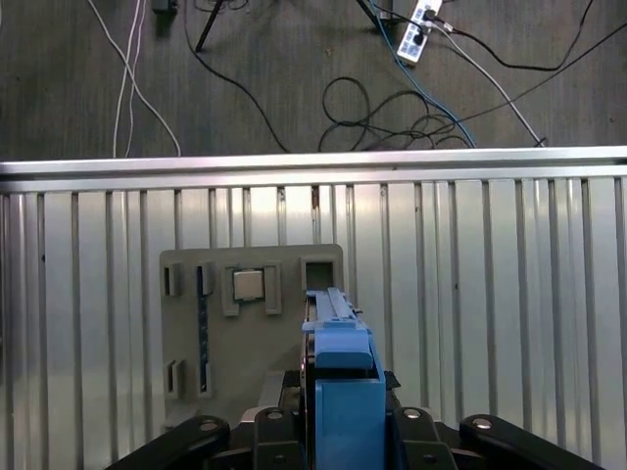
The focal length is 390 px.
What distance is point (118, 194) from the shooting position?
449 millimetres

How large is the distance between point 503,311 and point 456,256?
8.5 cm

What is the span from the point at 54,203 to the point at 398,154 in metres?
0.405

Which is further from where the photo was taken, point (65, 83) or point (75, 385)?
point (65, 83)

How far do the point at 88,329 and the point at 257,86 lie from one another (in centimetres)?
105.9

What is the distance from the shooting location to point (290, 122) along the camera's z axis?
1.303 metres

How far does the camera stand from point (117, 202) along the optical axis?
0.449 metres

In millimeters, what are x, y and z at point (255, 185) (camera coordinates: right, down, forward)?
(-65, -63, 453)

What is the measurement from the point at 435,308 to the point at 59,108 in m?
1.410

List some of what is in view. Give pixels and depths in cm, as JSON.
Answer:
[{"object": "floor", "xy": [246, 79], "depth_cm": 130.2}]

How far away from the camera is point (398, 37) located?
50.96 inches

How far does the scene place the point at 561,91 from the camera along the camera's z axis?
1332 mm

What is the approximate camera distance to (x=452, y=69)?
1.318 m

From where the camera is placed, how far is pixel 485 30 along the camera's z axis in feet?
4.356

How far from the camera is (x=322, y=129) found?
51.33 inches

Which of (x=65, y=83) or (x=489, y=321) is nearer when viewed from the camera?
(x=489, y=321)

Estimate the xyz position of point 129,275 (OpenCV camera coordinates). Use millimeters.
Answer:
(-210, 42, 449)

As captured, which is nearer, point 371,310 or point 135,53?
point 371,310
